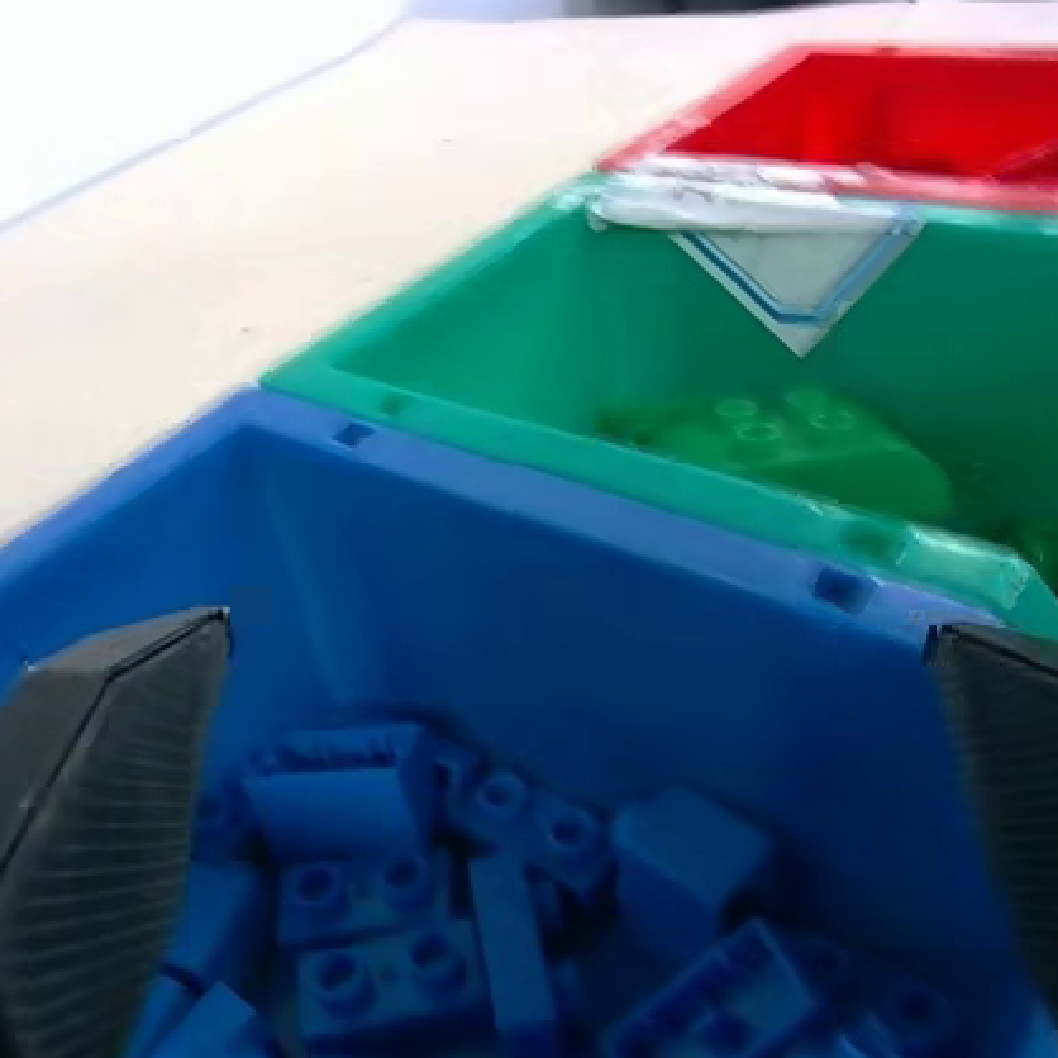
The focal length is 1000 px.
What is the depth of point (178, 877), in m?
0.085
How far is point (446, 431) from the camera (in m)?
0.188
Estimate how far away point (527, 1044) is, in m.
0.169
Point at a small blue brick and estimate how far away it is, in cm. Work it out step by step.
Location: (416, 983)
Opposite edges: (299, 1007), (480, 971)
Span in the image = sqrt((480 - 299)^2 + (1007 - 971)^2) = 185 px
Real span: about 3.3 cm
Depth = focal length * real span / span in the image = 1000 * 3.3 / 185 = 17.8 cm
